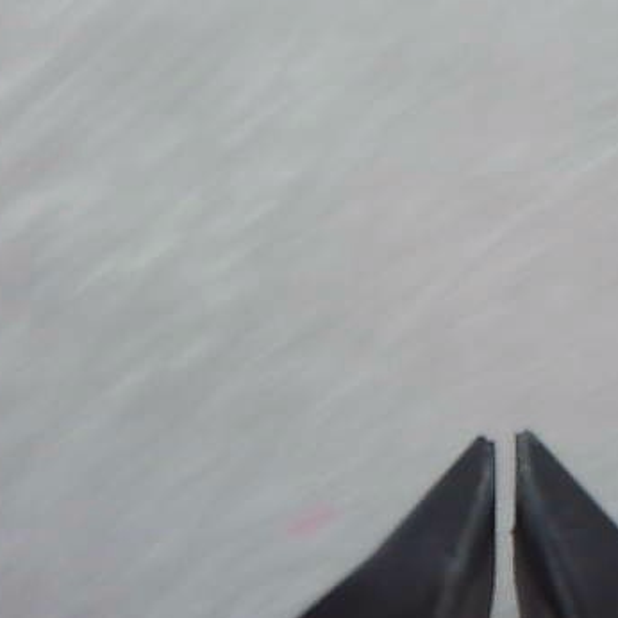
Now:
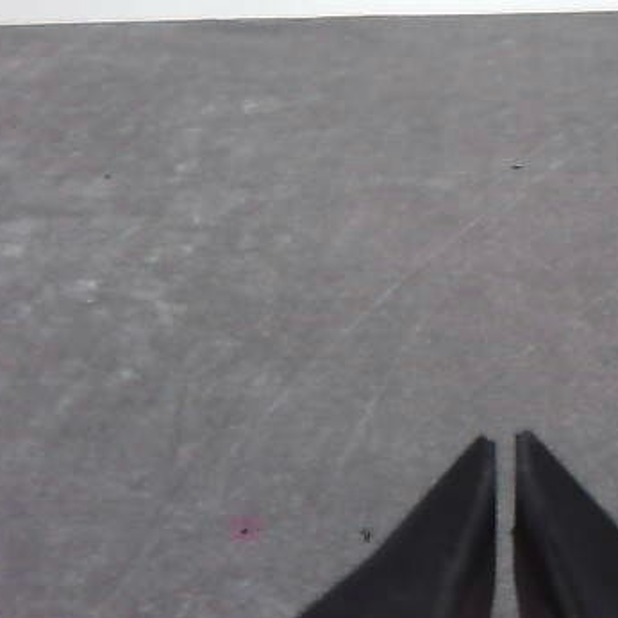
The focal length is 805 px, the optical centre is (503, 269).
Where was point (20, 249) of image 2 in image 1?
[75, 216]
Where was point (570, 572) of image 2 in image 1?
on the gripper
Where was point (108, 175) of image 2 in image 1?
[158, 141]
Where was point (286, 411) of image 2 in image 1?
[338, 405]
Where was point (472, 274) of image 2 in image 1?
[517, 270]
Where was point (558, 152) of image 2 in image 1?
[603, 140]
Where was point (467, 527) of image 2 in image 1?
on the gripper
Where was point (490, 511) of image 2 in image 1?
on the gripper
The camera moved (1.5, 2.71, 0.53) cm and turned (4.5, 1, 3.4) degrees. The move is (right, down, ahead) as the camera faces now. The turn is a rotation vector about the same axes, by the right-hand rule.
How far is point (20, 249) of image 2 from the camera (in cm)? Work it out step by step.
Same point in image 1: (75, 216)
Lens distortion: small
With the camera's turn undone = (75, 216) rotated by (-4.5, -1, -3.4) degrees = (57, 305)
Parallax in y = 305 - 249 = 56 px
Pixels from centre = 305 - 269 = 36 px
Depth = (focal length × move down - pixels from centre × move ahead) / parallax = (805 × 2.71 - 36 × 0.53) / 56 = (2181.55 - 19.08) / 56 = 2162.47 / 56 = 38.6 cm
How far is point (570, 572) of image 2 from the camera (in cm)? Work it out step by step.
Same point in image 1: it moves with the camera, so can't triangulate
Estimated depth ≈ 8.3 cm
